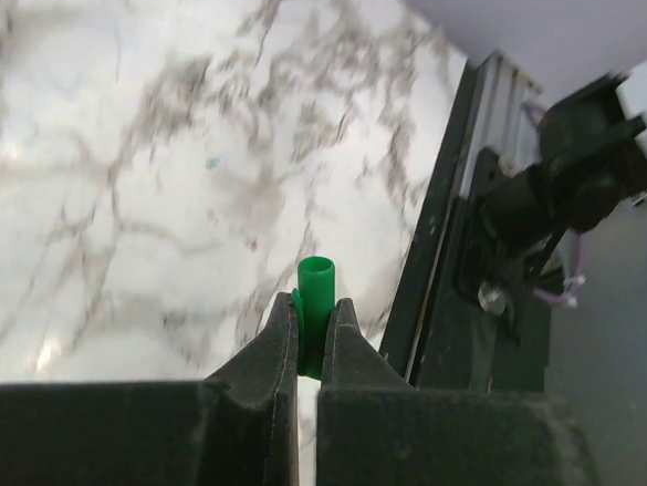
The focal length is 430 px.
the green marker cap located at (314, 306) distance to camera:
12.5 cm.
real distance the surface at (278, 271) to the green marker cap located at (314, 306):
15.4 cm.
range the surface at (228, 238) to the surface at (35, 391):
23.9 cm.
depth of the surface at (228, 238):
26.9 cm.
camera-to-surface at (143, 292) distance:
23.0 cm.
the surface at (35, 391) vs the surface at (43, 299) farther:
The surface at (43, 299).
